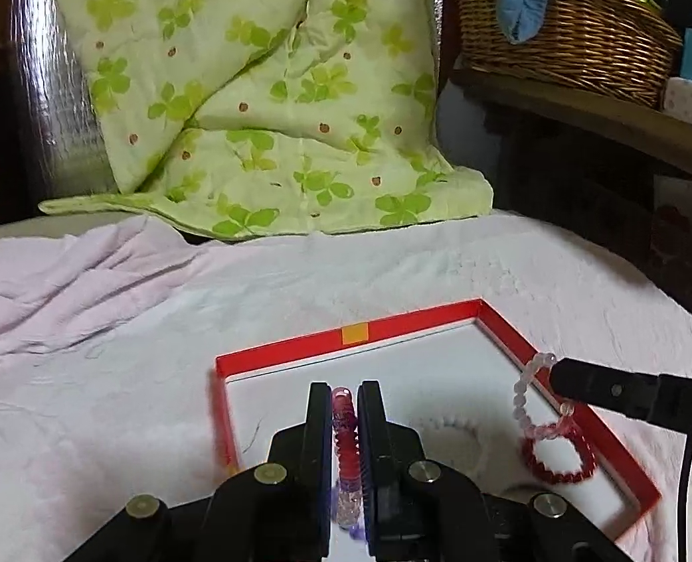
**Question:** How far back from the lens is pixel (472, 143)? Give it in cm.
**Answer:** 103.3 centimeters

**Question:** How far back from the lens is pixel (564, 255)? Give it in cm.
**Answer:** 56.8 centimeters

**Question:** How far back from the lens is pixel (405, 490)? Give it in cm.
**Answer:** 7.4 centimeters

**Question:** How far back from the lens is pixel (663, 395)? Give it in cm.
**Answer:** 11.2 centimeters

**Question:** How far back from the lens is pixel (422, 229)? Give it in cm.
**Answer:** 63.8 centimeters

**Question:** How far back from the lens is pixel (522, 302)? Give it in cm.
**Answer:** 45.9 centimeters

